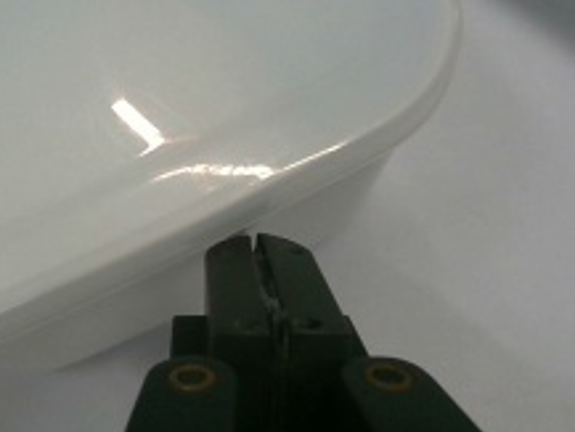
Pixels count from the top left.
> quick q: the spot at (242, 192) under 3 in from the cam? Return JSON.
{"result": false}
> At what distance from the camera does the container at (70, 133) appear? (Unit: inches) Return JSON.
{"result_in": 6.2}
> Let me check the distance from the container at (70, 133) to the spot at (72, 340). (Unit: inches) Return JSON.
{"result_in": 2.3}
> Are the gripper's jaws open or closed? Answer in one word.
Closed
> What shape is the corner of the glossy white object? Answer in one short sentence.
The corner is smoothly rounded.
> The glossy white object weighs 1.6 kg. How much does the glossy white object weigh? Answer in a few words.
1.6 kg
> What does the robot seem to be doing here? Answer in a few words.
Approaching a glossy white object
